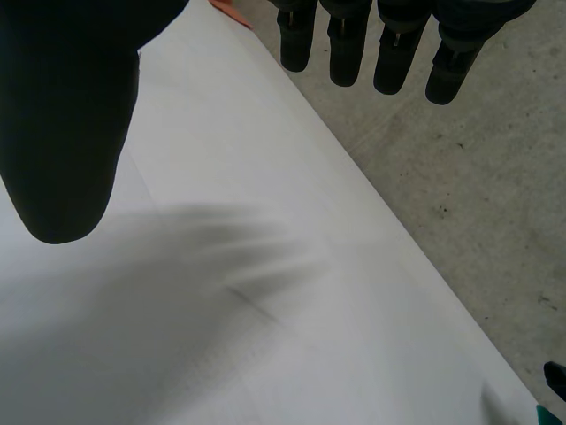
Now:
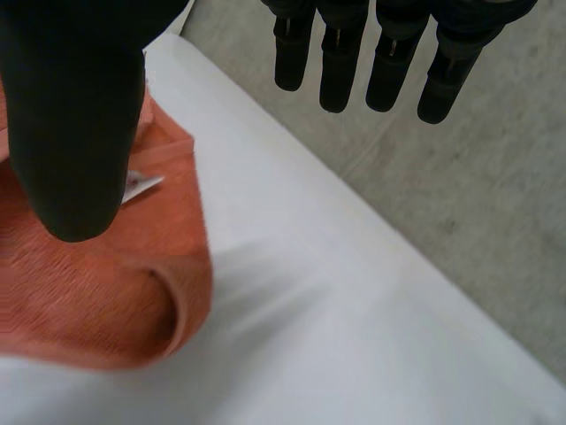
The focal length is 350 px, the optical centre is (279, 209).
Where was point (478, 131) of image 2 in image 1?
[487, 123]
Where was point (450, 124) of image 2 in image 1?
[461, 112]
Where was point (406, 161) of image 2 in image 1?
[412, 143]
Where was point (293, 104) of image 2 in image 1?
[314, 74]
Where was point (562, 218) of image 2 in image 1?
[550, 217]
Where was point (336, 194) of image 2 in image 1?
[339, 159]
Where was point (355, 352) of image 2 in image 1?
[325, 265]
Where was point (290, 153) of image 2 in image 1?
[303, 114]
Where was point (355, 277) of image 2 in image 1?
[339, 218]
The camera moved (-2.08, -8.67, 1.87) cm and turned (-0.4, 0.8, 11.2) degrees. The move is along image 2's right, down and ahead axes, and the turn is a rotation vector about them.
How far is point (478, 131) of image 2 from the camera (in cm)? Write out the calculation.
In image 1: (487, 123)
Lens distortion: small
Corrected for the turn = (487, 123) rotated by (0.4, -0.8, -11.2) degrees = (460, 83)
Shift in y = 83 - 131 = -48 px
Pixels from centre = 83 - 209 = -126 px
Depth = (focal length * move down - pixels from centre * move ahead) / shift = (350 * (-8.67) - (-126) * 1.87) / (-48) = (-3034.5 - (-235.62)) / (-48) = -2798.88 / (-48) = 58.3 cm
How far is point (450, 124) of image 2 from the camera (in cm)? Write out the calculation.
In image 1: (461, 112)
Lens distortion: small
Corrected for the turn = (461, 112) rotated by (0.4, -0.8, -11.2) degrees = (433, 77)
Shift in y = 77 - 124 = -47 px
Pixels from centre = 77 - 209 = -132 px
Depth = (focal length * move down - pixels from centre * move ahead) / shift = (350 * (-8.67) - (-132) * 1.87) / (-47) = (-3034.5 - (-246.84)) / (-47) = -2787.66 / (-47) = 59.3 cm
